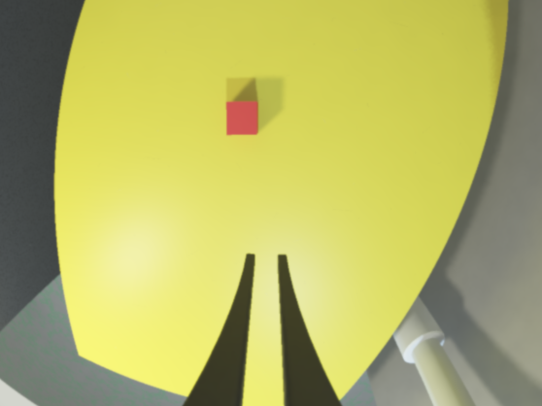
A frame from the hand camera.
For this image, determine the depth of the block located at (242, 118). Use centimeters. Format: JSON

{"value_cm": 27.6}

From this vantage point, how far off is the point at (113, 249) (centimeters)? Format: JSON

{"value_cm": 36.3}

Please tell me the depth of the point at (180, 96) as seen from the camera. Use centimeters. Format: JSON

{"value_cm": 29.4}

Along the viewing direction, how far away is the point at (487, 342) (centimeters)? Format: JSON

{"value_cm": 34.5}

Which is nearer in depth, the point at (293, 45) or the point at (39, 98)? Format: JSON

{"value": "point at (293, 45)"}

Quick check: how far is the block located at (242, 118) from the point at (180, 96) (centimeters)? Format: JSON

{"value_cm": 8.8}

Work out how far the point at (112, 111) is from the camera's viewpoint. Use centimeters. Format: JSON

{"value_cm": 29.8}

